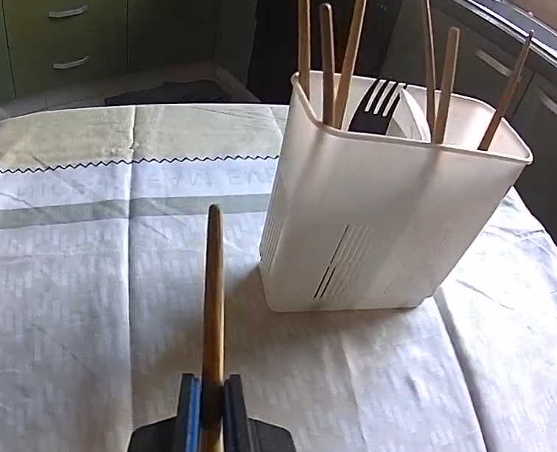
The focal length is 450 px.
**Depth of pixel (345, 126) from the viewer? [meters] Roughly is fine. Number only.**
0.27

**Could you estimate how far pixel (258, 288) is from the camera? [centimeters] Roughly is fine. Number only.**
33

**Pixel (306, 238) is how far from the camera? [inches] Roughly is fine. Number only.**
10

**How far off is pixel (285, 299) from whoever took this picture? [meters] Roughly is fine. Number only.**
0.30

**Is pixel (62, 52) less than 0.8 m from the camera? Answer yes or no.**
no

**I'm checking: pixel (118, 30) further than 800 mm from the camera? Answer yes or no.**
yes

